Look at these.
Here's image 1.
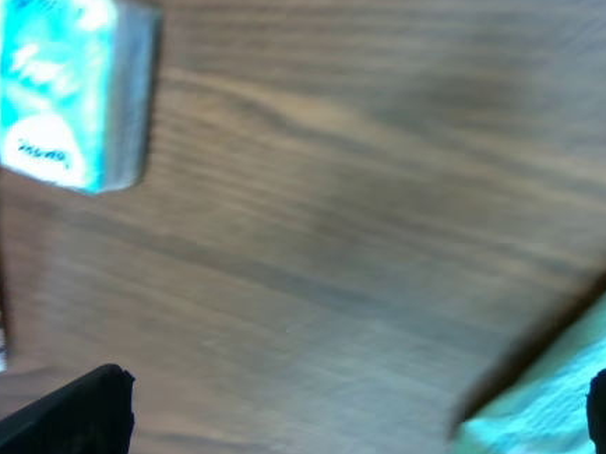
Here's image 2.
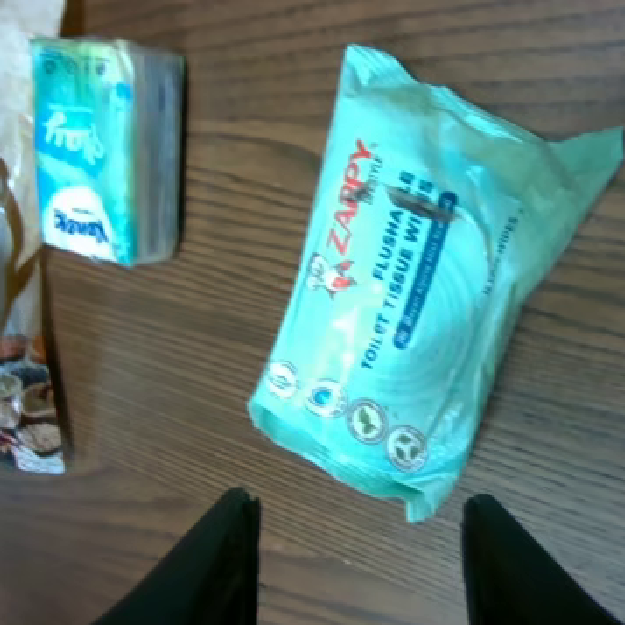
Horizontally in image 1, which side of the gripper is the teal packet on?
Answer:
left
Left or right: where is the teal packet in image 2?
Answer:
right
